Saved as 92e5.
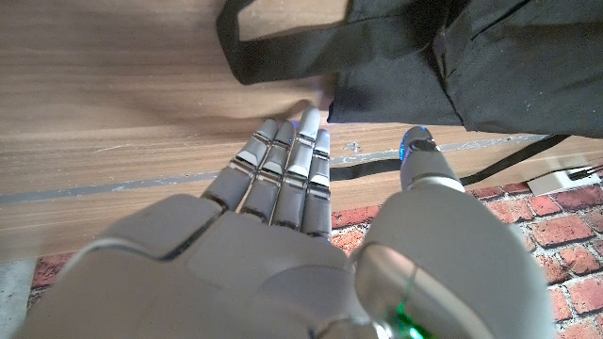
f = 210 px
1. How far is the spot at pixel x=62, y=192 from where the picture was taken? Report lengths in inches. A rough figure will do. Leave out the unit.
8
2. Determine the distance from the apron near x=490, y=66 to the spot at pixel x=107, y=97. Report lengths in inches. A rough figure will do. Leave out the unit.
10
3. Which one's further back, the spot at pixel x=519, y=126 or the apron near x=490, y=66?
spot at pixel x=519, y=126
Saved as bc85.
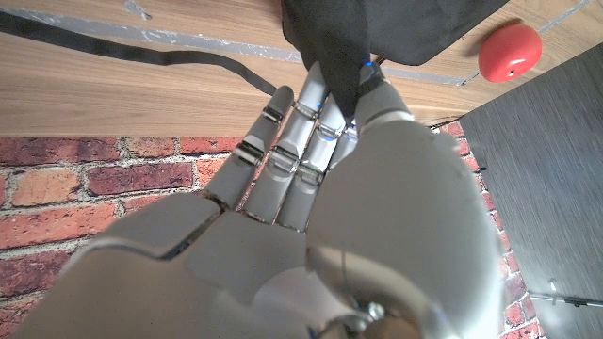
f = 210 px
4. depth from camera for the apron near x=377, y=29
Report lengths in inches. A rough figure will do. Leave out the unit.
11
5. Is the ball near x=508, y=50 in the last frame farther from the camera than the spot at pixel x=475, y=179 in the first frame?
No.
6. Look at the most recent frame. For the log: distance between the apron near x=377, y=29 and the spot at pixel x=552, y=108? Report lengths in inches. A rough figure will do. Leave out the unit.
70
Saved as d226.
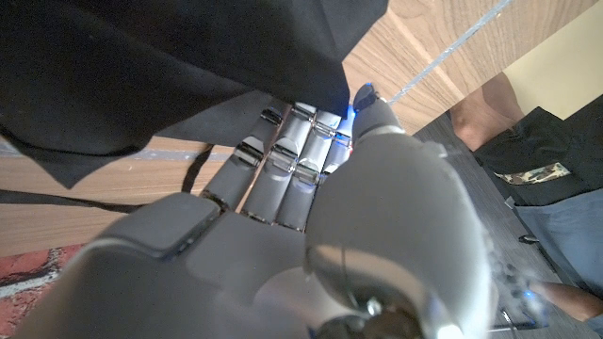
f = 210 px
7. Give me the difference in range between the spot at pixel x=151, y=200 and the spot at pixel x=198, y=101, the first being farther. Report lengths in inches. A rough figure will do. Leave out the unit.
6
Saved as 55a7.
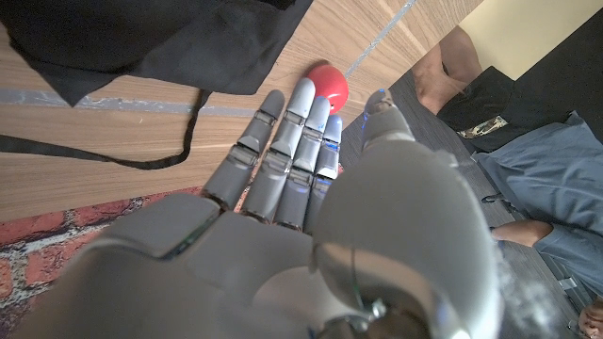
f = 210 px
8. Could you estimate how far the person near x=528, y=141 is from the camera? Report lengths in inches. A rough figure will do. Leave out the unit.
29
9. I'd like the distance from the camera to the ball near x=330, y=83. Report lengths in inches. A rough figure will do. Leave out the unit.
14
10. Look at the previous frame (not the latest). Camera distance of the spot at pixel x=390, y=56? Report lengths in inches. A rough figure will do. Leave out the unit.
10
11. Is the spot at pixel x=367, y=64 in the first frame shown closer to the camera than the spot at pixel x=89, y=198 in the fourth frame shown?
Yes.
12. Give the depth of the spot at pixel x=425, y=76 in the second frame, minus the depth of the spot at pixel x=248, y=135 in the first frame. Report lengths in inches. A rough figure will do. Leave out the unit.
10
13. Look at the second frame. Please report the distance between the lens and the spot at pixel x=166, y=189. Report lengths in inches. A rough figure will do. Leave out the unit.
18
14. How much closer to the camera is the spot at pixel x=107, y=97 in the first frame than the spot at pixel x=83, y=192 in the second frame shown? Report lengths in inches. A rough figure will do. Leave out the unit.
11
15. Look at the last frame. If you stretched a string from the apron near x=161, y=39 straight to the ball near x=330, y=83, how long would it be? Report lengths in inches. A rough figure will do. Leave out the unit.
9
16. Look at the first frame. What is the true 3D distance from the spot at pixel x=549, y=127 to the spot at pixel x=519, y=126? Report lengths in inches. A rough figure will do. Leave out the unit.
2
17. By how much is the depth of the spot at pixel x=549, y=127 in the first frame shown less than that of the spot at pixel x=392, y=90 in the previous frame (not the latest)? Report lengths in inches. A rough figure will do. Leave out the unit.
3
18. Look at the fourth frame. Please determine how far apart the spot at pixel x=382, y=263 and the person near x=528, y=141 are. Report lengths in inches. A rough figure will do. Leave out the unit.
40
